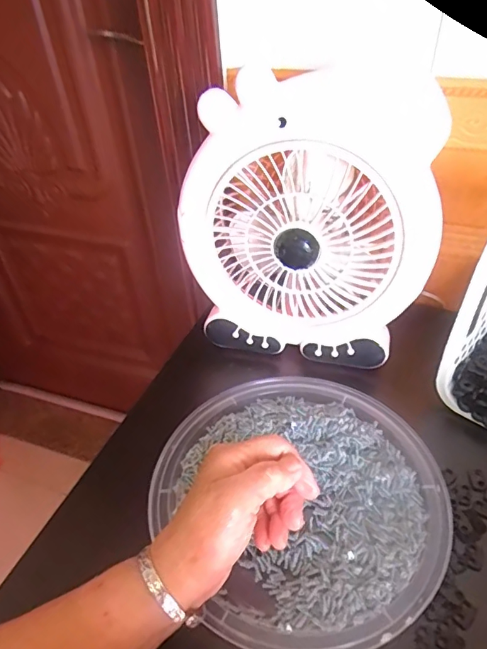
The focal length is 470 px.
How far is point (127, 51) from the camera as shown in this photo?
68.1 centimetres

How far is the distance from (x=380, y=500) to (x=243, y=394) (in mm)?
158

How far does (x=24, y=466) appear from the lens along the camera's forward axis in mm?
1302

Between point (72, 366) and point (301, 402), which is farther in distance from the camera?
point (72, 366)

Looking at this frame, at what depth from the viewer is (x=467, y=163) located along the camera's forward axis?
45.7 centimetres

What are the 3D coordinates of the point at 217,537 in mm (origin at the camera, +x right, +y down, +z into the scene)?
(-15, 124, 274)

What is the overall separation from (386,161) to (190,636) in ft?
1.278

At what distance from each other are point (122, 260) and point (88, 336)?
10.65 inches

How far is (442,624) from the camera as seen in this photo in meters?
0.324

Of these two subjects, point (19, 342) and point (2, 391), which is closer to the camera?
point (19, 342)

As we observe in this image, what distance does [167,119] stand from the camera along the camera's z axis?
1.799 ft

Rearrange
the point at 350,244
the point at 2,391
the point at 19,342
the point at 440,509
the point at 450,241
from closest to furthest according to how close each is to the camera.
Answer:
the point at 440,509
the point at 350,244
the point at 450,241
the point at 19,342
the point at 2,391

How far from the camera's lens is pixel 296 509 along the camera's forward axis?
0.323 meters

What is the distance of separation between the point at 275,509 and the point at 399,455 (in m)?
0.141

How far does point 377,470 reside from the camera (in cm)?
40.4

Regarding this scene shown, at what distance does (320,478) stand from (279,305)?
7.07 inches

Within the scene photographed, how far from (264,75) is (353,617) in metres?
0.414

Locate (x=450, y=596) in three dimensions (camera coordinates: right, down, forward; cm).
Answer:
(14.7, 19.3, 33.5)

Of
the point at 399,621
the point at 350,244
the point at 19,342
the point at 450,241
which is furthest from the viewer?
the point at 19,342

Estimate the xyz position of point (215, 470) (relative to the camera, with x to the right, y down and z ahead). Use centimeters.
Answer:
(-1.8, 9.2, 29.7)

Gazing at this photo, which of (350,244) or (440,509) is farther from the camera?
(350,244)

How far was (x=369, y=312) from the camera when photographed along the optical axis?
0.469 m

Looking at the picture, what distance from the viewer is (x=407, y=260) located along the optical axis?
433 mm
